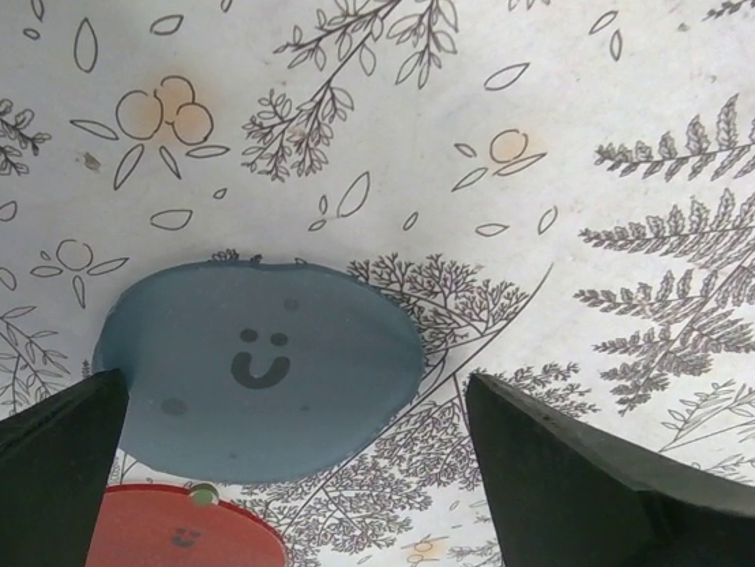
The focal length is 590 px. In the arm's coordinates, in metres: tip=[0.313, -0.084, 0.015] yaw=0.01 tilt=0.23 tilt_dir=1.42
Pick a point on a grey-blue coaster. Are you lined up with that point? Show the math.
Grey-blue coaster: at (265, 355)
Spot straight below the gripper: (293, 381)
Gap right in the image ≈ -0.007 m
Gap up in the image ≈ 0.009 m
Image right, in the arm's axes = (cos(yaw), sin(yaw)) = (cos(0.01), sin(0.01)) = (1.000, 0.010)
Image up, in the arm's axes = (-sin(yaw), cos(yaw)) = (-0.010, 1.000)
Move = gap right × image right + gap up × image up = -0.007 × (1.000, 0.010) + 0.009 × (-0.010, 1.000) = (-0.007, 0.009) m
Target = tip + move = (0.313, -0.084) + (-0.007, 0.009) = (0.306, -0.075) m
Length of the move = √((-0.007)² + 0.009²) = 0.011 m
Lined up (within 0.02 m)? 0.011 < 0.02, so yes
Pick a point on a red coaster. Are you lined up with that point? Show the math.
Red coaster: at (181, 554)
Spot straight below the gripper: (293, 381)
Gap right in the image ≈ -0.041 m
Gap up in the image ≈ -0.092 m
Image right, in the arm's axes = (cos(yaw), sin(yaw)) = (cos(0.01), sin(0.01)) = (1.000, 0.010)
Image up, in the arm's axes = (-sin(yaw), cos(yaw)) = (-0.010, 1.000)
Move = gap right × image right + gap up × image up = -0.041 × (1.000, 0.010) + (-0.092) × (-0.010, 1.000) = (-0.040, -0.092) m
Target = tip + move = (0.313, -0.084) + (-0.040, -0.092) = (0.273, -0.176) m
Length of the move = √((-0.040)² + (-0.092)²) = 0.100 m
Lined up (within 0.02 m)? 0.100 ≥ 0.02, so no
